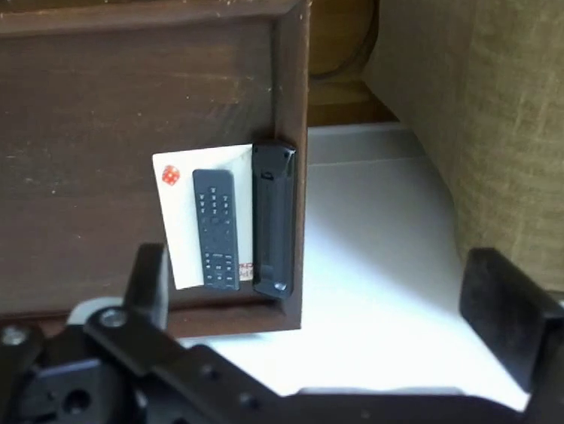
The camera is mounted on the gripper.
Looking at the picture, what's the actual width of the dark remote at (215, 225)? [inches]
Best guess: 1.7 in.
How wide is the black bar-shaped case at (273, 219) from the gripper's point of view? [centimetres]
4.6 cm
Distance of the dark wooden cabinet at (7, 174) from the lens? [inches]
About 24.5 in.
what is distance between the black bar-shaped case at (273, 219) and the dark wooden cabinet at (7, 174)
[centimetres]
It comes to 30.3 cm.
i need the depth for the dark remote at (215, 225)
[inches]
That's 24.7 in.
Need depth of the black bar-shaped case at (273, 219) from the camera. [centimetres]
I'd say 61.6 cm.
